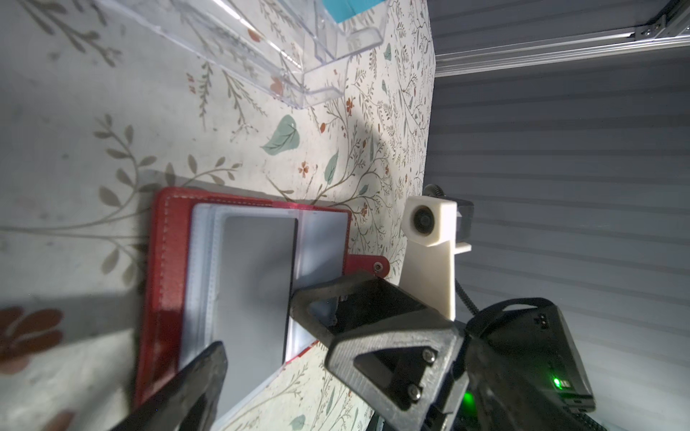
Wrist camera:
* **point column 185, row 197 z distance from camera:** 0.092 m.
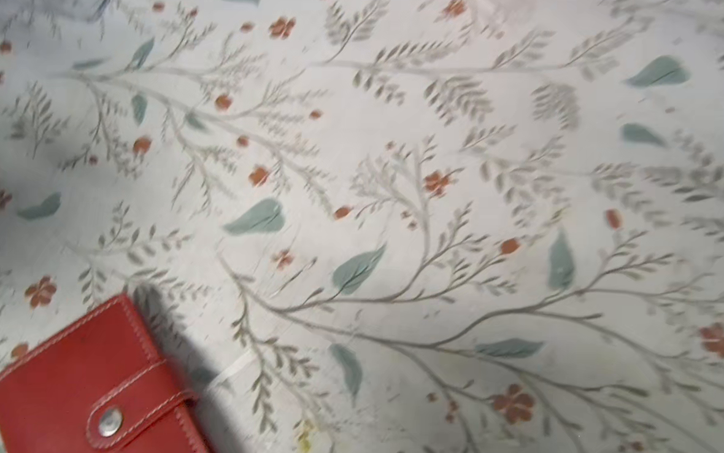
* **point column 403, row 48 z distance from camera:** 0.257 m.
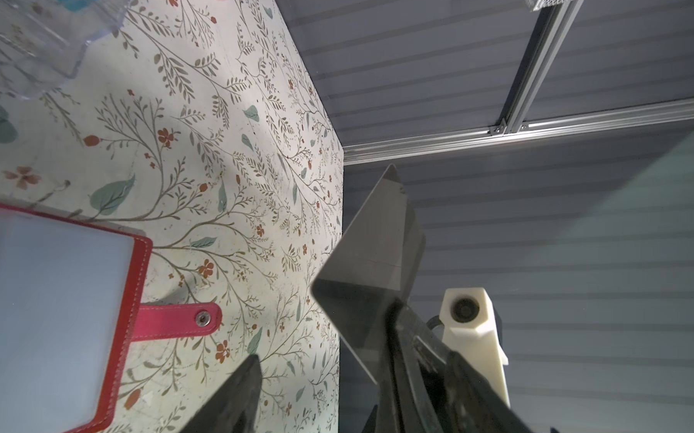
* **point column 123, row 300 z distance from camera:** 0.160 m.
